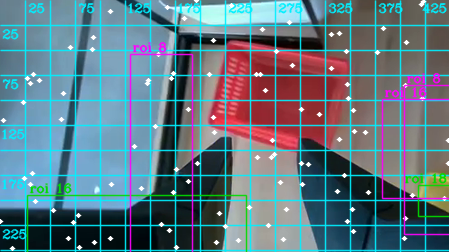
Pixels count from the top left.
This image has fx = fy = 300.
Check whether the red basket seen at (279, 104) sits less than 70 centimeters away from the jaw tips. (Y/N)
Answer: Y
